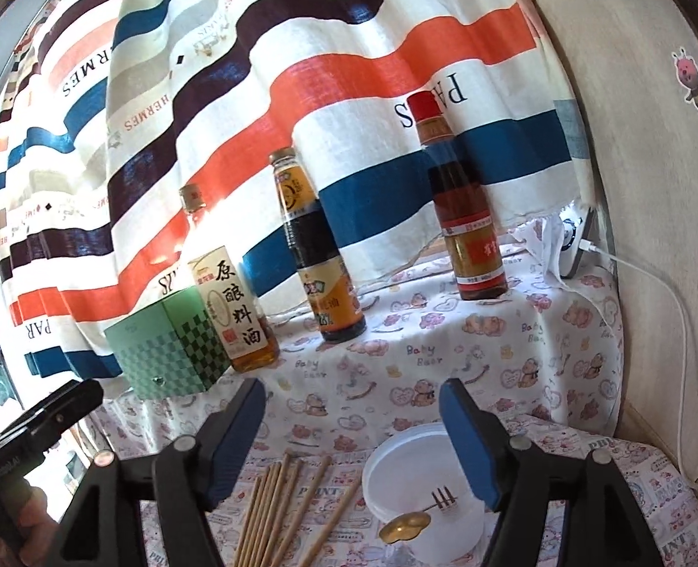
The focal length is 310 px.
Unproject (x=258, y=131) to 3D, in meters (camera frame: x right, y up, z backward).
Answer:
(-0.117, 0.198, -0.345)

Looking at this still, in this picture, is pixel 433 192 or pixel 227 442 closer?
pixel 227 442

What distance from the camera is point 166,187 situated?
0.404 metres

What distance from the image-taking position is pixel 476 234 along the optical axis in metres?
0.308

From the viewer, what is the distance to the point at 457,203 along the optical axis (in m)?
0.312

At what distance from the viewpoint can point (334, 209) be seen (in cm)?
29.8

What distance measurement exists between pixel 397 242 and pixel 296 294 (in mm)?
176

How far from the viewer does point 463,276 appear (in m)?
0.333

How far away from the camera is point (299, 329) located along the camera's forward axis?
446 millimetres

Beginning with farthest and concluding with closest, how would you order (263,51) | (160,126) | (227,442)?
(160,126)
(263,51)
(227,442)

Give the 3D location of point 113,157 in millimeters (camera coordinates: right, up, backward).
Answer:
(-357, 200, -327)

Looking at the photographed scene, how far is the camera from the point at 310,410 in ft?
1.148

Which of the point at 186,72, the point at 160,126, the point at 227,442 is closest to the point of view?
the point at 227,442

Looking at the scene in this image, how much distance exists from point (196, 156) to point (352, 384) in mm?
362

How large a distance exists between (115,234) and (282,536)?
0.483 meters

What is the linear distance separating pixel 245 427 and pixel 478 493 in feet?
0.255

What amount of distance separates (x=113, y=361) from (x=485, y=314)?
2.031ft

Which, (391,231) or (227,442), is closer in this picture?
(227,442)

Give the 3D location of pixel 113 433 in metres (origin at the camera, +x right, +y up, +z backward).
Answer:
(-0.528, -0.320, -0.454)

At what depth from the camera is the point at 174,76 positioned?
12.40 inches

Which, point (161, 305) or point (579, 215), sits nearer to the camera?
point (579, 215)

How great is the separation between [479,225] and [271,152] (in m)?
0.252

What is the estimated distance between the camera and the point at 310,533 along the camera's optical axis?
0.235 metres
